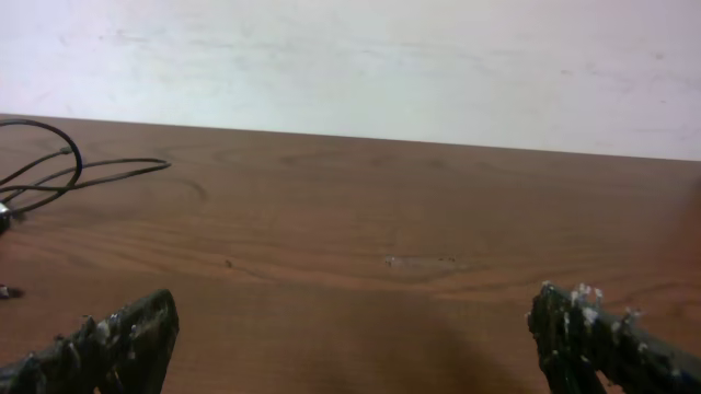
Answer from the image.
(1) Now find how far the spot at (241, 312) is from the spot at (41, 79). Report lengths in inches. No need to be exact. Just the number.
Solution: 24
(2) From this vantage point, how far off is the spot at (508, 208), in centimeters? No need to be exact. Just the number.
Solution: 44
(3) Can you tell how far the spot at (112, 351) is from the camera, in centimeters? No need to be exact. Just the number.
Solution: 7
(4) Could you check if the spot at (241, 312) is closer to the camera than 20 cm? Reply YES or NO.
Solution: NO
